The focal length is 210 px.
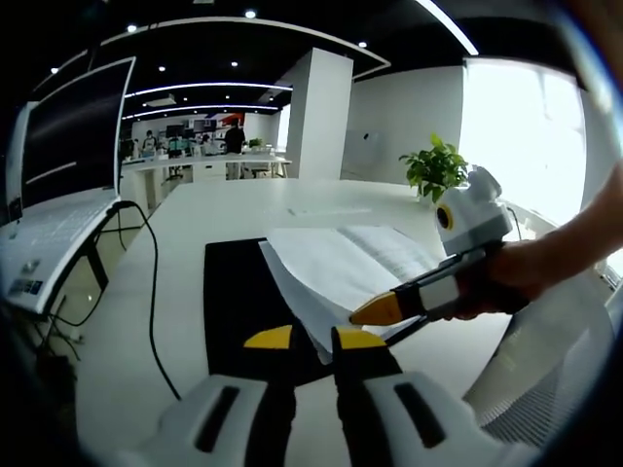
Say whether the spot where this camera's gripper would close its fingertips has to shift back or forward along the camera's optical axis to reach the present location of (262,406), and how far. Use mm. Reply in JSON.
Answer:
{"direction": "back", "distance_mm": 71}

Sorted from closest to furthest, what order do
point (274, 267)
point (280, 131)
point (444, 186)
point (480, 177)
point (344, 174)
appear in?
point (480, 177) → point (274, 267) → point (444, 186) → point (344, 174) → point (280, 131)

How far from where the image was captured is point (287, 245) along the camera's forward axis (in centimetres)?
40.6

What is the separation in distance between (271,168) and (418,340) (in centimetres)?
365.3

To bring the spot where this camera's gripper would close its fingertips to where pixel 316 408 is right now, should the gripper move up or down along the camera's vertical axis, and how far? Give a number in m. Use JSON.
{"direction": "down", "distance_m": 0.100}

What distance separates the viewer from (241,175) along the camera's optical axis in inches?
166.07

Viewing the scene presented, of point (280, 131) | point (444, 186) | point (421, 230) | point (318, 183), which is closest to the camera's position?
point (421, 230)

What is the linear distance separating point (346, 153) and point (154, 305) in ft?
12.855

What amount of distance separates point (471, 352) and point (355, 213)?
539 millimetres

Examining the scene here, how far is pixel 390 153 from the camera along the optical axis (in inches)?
116.60

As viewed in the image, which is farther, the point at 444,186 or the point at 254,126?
the point at 254,126

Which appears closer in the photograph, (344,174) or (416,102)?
(416,102)

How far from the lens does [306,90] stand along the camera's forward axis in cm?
243.8

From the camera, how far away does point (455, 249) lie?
0.169m

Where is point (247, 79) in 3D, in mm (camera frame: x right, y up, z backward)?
(-1705, 3951, -3966)

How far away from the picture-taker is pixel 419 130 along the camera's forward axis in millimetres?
2419

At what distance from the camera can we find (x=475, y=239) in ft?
0.447

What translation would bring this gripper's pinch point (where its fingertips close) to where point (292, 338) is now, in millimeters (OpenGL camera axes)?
(-14, 6, 22)

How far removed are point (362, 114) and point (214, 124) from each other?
3463mm

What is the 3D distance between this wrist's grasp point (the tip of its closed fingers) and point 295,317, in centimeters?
13.6

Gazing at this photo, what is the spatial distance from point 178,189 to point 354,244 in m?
0.836

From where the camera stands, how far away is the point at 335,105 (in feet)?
8.695

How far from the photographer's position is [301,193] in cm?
84.8

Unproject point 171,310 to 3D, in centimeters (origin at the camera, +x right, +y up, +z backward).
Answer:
(-19.1, -10.4, -21.2)

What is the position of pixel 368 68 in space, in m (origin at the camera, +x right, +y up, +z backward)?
(1.035, 3.147, -2.880)

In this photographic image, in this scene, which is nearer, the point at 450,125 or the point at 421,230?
the point at 421,230

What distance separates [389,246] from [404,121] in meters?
3.075
